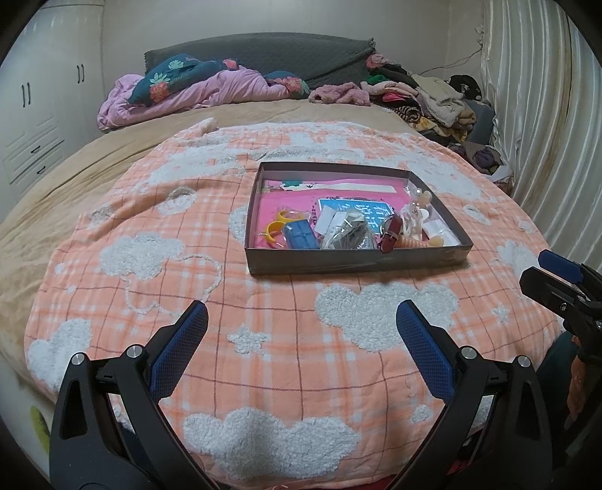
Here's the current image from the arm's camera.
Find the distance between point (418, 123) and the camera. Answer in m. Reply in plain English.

That's 1.424m.

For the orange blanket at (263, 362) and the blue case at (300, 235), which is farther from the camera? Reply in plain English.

Probably the blue case.

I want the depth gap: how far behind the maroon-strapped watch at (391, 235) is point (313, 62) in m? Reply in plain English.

Point (313, 62) is 1.343m farther back.

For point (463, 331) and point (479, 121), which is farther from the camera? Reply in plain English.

The farther one is point (479, 121).

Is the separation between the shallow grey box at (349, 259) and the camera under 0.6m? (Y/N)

Y.

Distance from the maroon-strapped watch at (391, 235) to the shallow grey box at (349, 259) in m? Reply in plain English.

Roughly 0.055m in a straight line.

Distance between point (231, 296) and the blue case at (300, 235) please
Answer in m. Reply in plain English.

Best guess: 0.102m.

